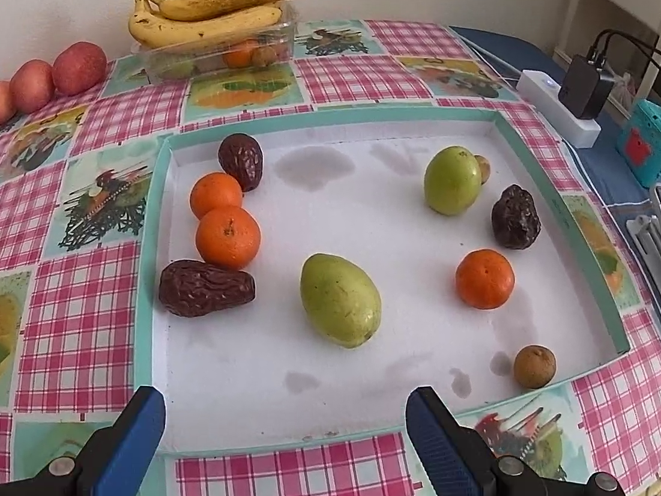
Query: Which is the shorter object by length in real life, the white tray at column 246, row 378 or the orange at column 482, row 275?
Result: orange
Query: To bring the orange at column 482, row 275 to the white tray at column 246, row 378, should the robot move it toward the left or the right side of the image?
Result: left
Query: is a 3 cm opening between the fingers wide enough for the oval green fruit at column 339, row 296? Reply YES or NO.
Result: NO
Query: Judging by the photo, is the orange at column 482, row 275 more to the left or more to the right than the oval green fruit at column 339, row 296?
Result: right
Query: In the image, going from the white tray at column 246, row 378 to the orange at column 482, row 275, is the direction up or down?
Result: up
Query: The oval green fruit at column 339, row 296 remains still. In the picture, must the white tray at column 246, row 378 travel down or up to get to it?
Result: up
